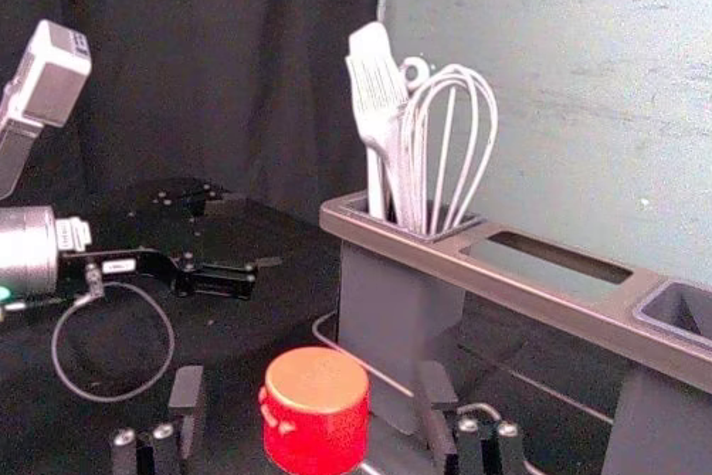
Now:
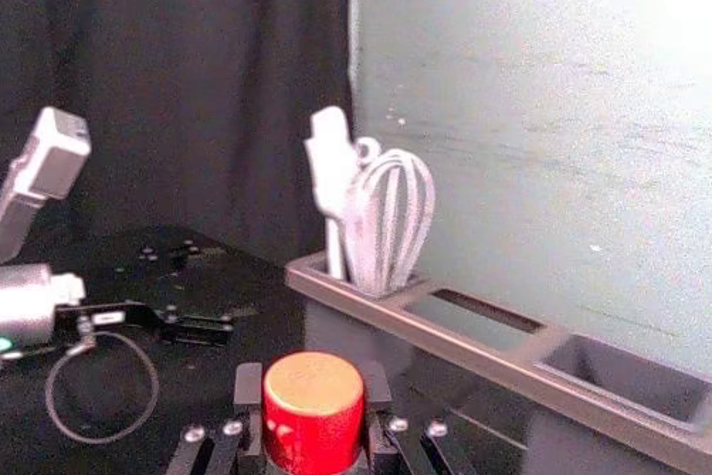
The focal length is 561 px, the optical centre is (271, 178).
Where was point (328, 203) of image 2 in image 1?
[369, 132]
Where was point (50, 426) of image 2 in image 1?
[57, 382]
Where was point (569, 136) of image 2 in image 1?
[621, 79]
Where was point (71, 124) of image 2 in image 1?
[70, 39]
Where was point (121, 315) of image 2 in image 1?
[132, 263]
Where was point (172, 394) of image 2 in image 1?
[190, 351]
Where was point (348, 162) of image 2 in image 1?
[394, 84]
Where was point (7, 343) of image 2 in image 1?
[6, 292]
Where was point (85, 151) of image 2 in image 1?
[87, 69]
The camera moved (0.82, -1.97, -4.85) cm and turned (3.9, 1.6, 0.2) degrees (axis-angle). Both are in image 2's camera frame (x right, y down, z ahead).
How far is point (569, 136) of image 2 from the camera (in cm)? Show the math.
Match in image 1: (621, 79)
Lens distortion: small
Without the rotation = (621, 79) rotated by (-3.9, -1.6, -0.2) degrees = (596, 118)
Shift in x = 596 − 569 = 27 px
Pixels from centre = 596 − 271 = 325 px
Depth = (focal length × move right − pixels from centre × move ahead) ÷ shift = (561 × 0.82 − 325 × (-4.85)) ÷ 27 = (460.02 − (-1576.25)) ÷ 27 = 2036.27 ÷ 27 = 75.4 cm
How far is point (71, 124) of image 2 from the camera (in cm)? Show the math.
Match in image 1: (70, 39)
Lens distortion: small
Without the rotation = (70, 39) rotated by (-3.9, -1.6, -0.2) degrees = (55, 78)
Shift in y = 78 − 124 = -46 px
Pixels from centre = 78 − 178 = -100 px
Depth = (focal length × move down − pixels from centre × move ahead) ÷ shift = (561 × (-1.97) − (-100) × (-4.85)) ÷ (-46) = (-1105.17 − 485) ÷ (-46) = -1590.17 ÷ (-46) = 34.6 cm
